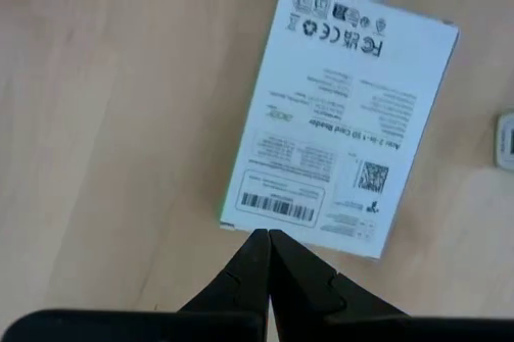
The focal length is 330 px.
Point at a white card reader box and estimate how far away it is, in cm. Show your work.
Pixel: (358, 54)
Edges: (252, 102), (417, 147)
Size in pixels = sqrt((417 - 252)^2 + (147 - 102)^2) = 171 px
True size ≈ 8.3 cm
Depth = focal length * true size / size in pixels = 330 * 8.3 / 171 = 16.0 cm
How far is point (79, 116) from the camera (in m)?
0.156
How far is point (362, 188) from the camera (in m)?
0.158
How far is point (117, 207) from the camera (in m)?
0.163
